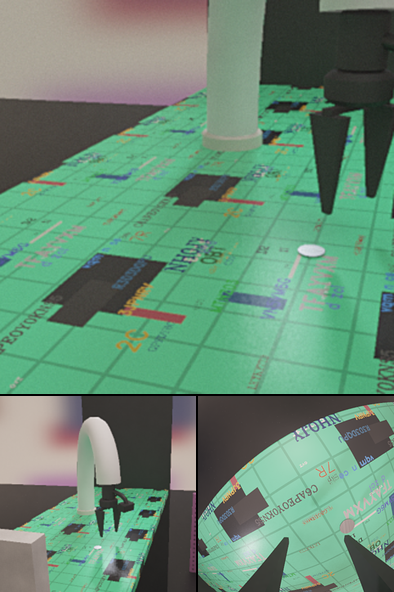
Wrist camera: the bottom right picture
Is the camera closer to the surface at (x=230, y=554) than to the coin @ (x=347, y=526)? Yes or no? no
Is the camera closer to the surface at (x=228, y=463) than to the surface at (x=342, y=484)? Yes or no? no
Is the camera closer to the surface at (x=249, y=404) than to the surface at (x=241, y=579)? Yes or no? no
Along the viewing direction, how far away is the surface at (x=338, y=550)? ~13.7 cm
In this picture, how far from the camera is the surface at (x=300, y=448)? ~11.8 cm
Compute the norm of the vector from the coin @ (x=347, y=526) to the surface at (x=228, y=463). ~130.6 cm
